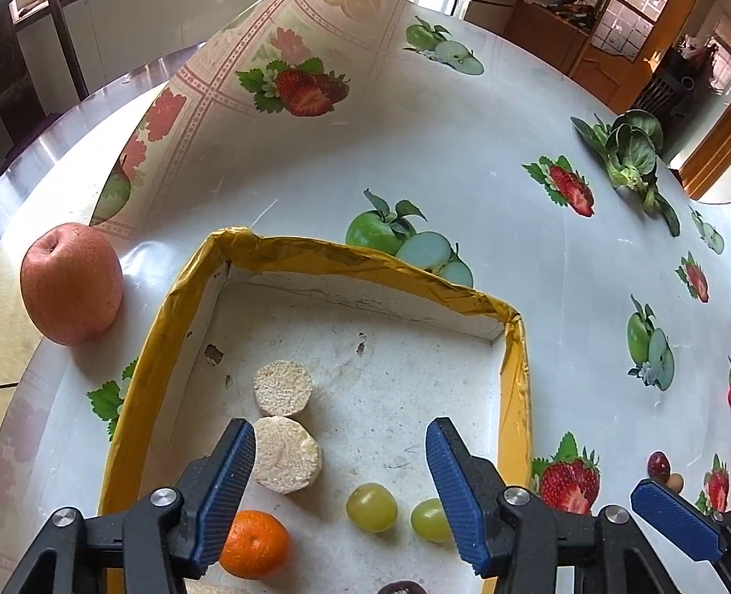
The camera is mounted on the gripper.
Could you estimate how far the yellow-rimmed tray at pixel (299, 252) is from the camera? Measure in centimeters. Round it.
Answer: 19 centimeters.
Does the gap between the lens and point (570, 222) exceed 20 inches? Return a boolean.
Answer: False
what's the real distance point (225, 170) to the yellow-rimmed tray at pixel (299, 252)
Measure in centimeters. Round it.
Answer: 11 centimeters.
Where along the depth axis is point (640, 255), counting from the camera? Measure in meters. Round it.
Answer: 0.30 meters.
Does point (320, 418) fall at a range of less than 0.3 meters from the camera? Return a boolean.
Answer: True
